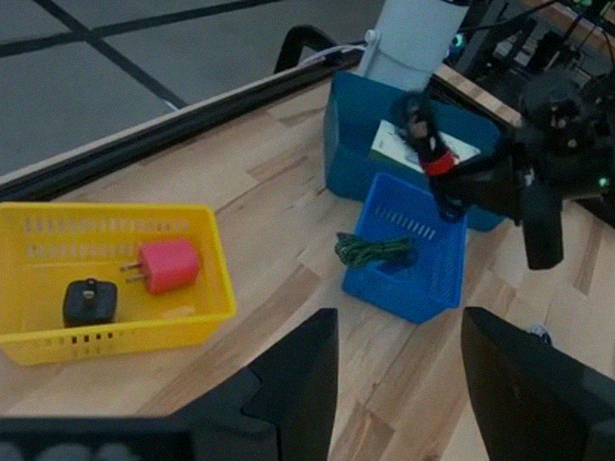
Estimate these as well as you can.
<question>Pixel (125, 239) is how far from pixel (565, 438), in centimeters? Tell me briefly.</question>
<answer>It comes to 39.6 cm.</answer>
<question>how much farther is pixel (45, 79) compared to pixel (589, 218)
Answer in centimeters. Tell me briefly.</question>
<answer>112.4 cm farther.</answer>
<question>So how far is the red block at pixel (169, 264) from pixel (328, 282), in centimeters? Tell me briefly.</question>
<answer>The distance is about 15.7 cm.</answer>
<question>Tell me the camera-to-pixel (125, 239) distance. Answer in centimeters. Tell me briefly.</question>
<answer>41.0 cm from the camera.</answer>
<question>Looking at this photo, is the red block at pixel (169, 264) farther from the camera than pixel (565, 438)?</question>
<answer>Yes.</answer>
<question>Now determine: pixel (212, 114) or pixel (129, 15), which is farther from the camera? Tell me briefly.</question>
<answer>Probably pixel (129, 15).</answer>
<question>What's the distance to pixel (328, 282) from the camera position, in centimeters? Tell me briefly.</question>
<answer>The depth is 48.0 cm.</answer>
